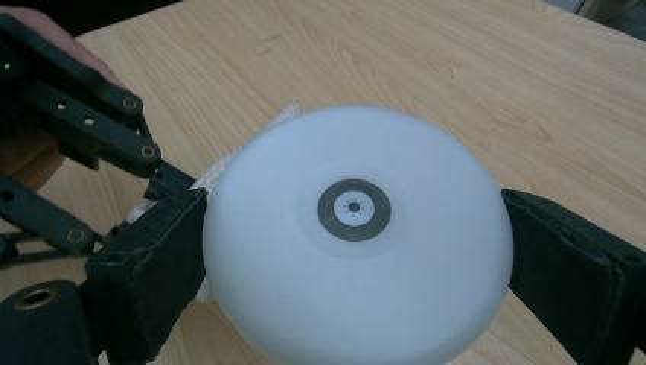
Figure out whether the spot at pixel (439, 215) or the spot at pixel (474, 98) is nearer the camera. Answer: the spot at pixel (439, 215)
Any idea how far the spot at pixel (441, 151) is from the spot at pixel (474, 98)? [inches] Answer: 9.3 in
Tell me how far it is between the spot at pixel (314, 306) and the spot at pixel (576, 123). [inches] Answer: 11.6 in
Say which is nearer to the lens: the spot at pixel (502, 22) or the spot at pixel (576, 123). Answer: the spot at pixel (576, 123)
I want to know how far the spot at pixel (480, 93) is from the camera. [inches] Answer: 11.5 in
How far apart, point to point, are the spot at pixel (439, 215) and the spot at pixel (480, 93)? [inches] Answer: 10.1 in
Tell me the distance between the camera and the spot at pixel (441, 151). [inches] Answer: 3.4 in
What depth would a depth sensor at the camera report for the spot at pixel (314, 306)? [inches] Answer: 2.6 in
